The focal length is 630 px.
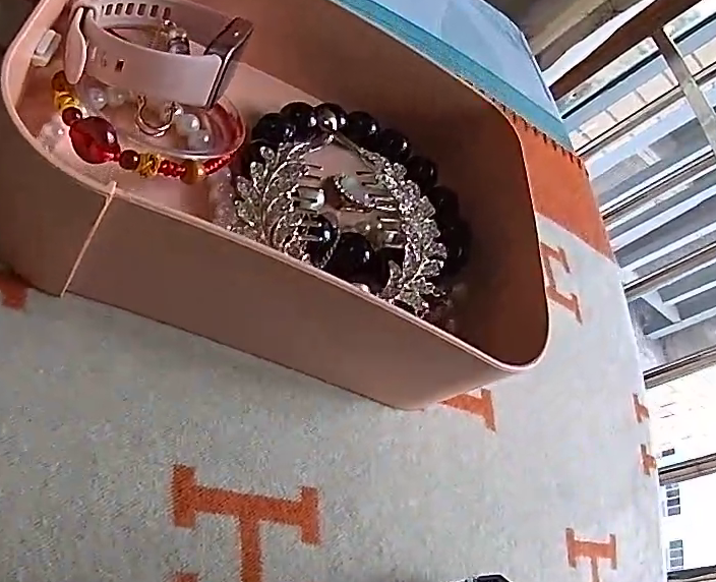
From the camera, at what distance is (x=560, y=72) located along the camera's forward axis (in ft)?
2.38

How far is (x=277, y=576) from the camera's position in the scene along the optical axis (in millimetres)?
156

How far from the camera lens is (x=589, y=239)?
1.195ft

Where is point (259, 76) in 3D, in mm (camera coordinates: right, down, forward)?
(-34, -87, 241)

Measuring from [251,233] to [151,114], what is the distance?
0.05 m

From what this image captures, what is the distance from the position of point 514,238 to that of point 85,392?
0.16m

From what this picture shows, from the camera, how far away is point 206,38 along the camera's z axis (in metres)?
0.22

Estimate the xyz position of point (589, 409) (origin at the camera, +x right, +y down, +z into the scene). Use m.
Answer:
(0.115, 0.050, 0.289)

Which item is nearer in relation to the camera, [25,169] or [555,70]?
[25,169]

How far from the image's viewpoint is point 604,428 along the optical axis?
0.960 feet

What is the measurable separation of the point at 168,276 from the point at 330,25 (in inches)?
5.13

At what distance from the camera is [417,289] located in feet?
0.68

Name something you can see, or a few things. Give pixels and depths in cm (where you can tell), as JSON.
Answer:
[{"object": "silver leaf comb", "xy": [340, 216], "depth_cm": 21.0}, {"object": "pink tray", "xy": [279, 323], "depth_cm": 16.5}, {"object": "red bead bracelet", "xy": [116, 150]}, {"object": "black bead bracelet", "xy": [401, 150]}, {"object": "pink watch", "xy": [141, 48]}]

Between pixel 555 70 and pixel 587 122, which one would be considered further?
pixel 587 122

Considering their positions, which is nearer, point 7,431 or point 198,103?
point 7,431

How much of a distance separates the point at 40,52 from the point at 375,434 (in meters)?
0.15

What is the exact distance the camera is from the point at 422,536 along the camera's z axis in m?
0.19

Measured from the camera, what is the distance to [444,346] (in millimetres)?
169
